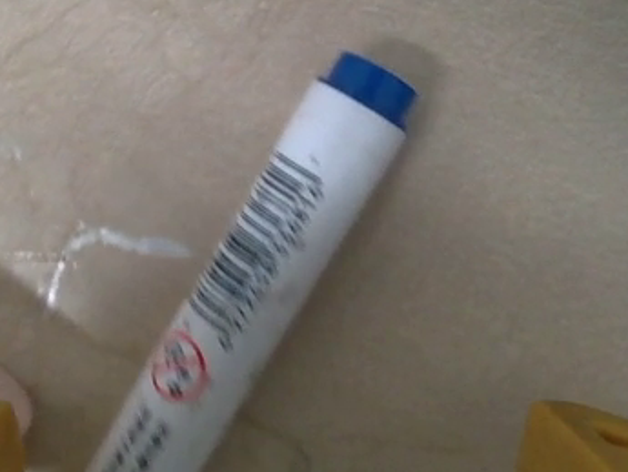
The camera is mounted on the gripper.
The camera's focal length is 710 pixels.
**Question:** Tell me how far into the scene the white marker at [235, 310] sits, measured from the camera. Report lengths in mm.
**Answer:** 95 mm

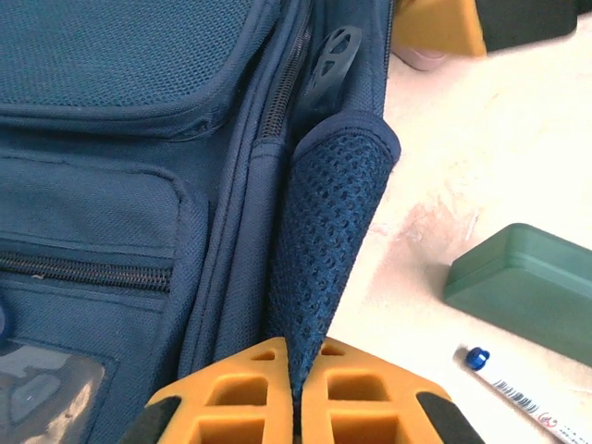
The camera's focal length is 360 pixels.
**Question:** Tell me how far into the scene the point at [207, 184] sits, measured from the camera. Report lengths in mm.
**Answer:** 145 mm

